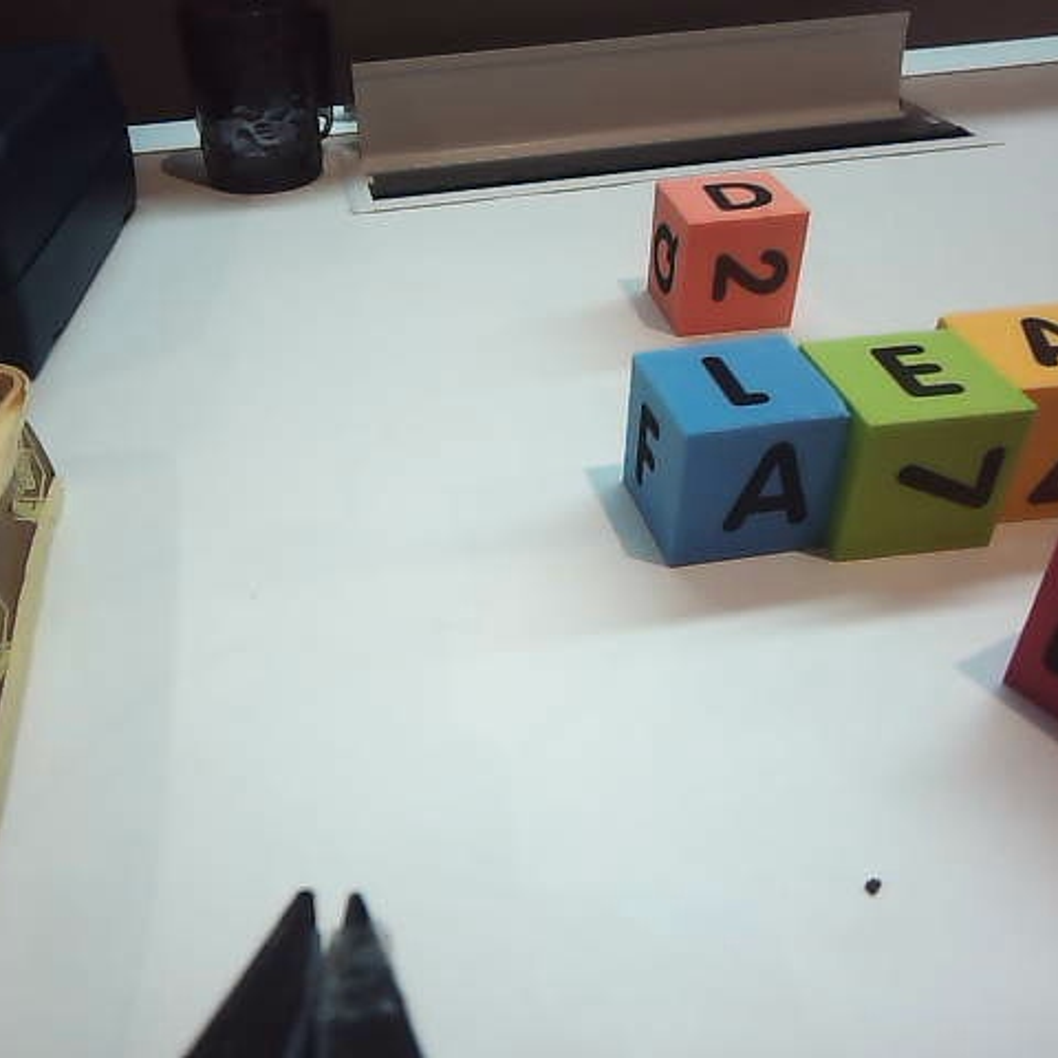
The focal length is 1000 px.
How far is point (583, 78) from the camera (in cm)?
65.4
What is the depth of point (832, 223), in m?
0.527
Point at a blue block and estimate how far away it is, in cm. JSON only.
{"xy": [737, 448], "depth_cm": 29.0}
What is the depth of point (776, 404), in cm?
29.4
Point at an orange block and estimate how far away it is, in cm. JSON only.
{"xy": [1056, 397], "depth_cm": 29.5}
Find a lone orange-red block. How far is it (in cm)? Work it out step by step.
Pixel: (730, 252)
Edge pixels: (651, 254), (803, 254)
Apparent size = 803 − 651 = 152 px
Actual size ≈ 6.4 cm
Distance = focal length × actual size ÷ apparent size = 1000 × 6.4 ÷ 152 = 42.1 cm
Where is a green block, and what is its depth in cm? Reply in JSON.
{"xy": [918, 437], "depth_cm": 28.6}
